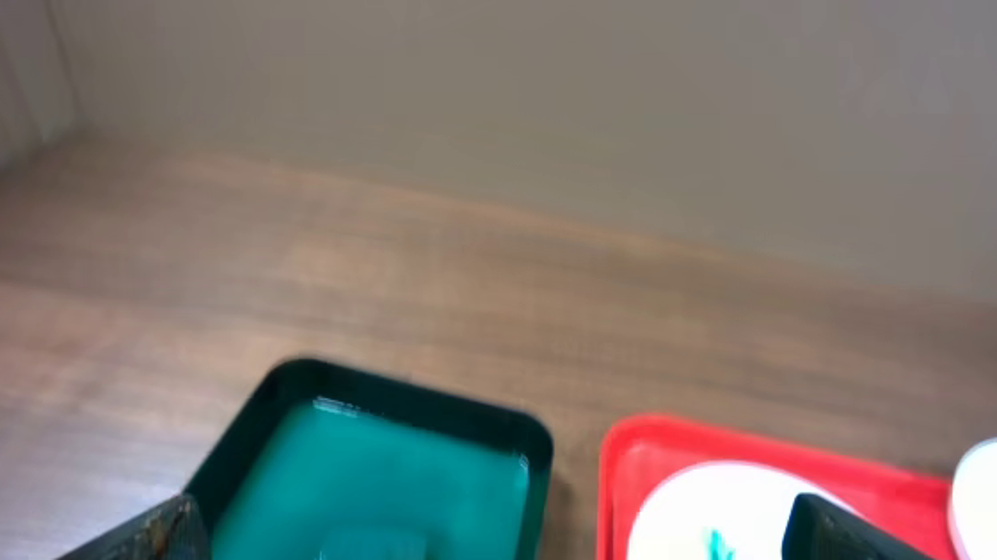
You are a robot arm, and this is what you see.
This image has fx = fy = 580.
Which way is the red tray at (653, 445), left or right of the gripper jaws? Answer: Right.
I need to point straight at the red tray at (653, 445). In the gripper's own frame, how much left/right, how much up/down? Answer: Right by 4.3 inches and down by 7.4 inches.
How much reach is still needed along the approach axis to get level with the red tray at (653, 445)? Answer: Approximately 10.2 inches.
